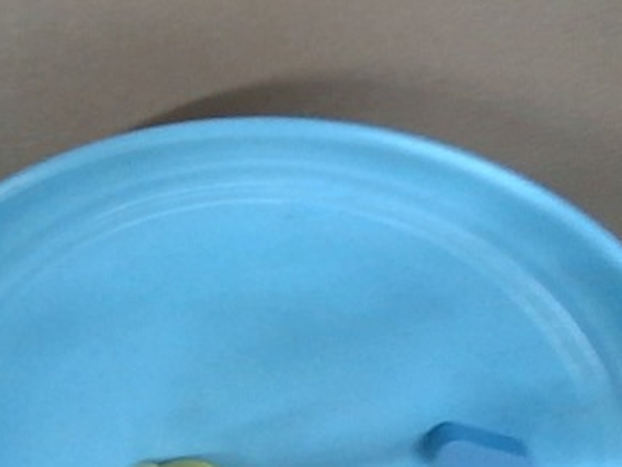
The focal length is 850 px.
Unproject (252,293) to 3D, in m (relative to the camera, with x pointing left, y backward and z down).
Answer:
(0.012, -0.174, 0.013)

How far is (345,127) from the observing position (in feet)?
0.469

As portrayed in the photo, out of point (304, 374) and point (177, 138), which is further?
point (304, 374)

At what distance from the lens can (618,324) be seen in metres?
0.169

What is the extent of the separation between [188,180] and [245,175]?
11mm

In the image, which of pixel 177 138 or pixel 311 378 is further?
pixel 311 378

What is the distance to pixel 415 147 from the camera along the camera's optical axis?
0.473 feet

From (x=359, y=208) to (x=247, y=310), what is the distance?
0.105ft

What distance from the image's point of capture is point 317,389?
7.22 inches

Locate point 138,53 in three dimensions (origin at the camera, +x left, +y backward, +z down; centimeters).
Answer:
(3.3, -16.2, -3.4)

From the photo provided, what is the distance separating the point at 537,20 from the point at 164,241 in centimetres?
8.1

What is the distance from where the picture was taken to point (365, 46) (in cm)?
16.4

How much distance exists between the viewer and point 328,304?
0.578ft

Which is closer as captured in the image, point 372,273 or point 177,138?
point 177,138

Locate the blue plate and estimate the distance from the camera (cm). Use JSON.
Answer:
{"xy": [243, 278], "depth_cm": 17.3}

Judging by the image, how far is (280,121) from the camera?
0.468 ft

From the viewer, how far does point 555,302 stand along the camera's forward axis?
17.3 cm

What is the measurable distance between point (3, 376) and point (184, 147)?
0.068 m
